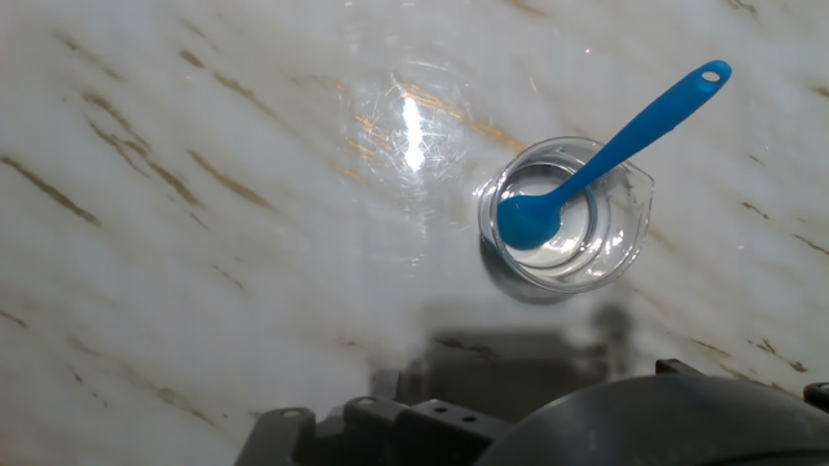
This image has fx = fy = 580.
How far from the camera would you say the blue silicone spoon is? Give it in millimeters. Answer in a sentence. It's 377mm away.
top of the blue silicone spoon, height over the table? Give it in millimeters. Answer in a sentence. Its top is 172mm up.
